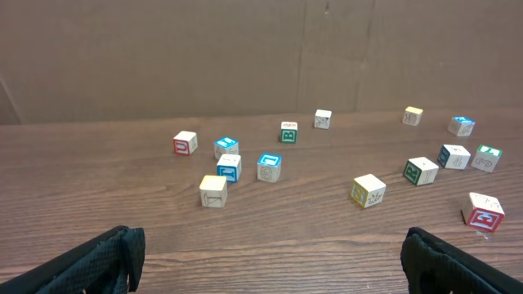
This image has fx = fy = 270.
As seen in the photo, from the tree-printed cube located at (x=420, y=171) the gripper is off to the left.
In the image, the sideways direction away from the whitish printed cube located at (x=484, y=215) for the gripper is left.
